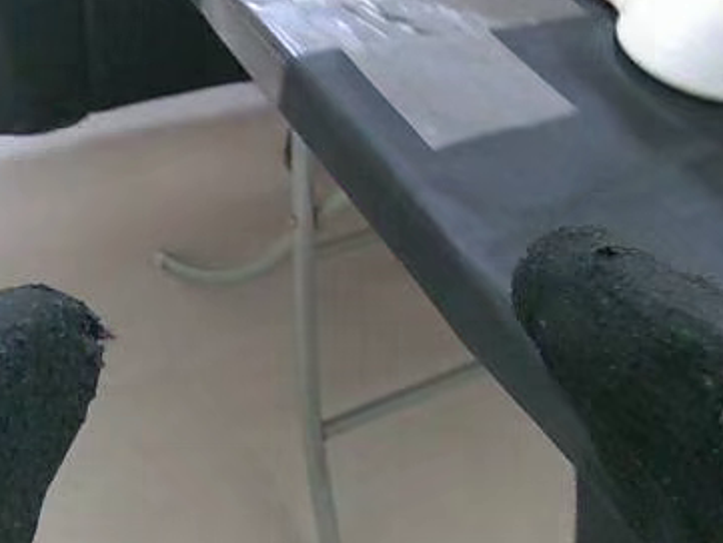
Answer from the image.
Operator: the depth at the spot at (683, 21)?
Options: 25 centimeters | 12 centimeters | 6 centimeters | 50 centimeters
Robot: 25 centimeters
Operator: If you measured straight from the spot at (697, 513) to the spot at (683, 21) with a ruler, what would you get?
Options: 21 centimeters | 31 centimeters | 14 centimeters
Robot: 21 centimeters
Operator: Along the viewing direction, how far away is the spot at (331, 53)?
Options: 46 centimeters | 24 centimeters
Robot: 24 centimeters
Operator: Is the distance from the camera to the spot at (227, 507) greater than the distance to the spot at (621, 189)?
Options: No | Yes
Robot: Yes
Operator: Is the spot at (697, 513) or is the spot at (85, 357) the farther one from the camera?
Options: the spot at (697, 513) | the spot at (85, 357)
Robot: the spot at (85, 357)
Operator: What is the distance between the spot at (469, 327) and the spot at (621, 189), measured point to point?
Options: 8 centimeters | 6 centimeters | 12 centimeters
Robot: 6 centimeters
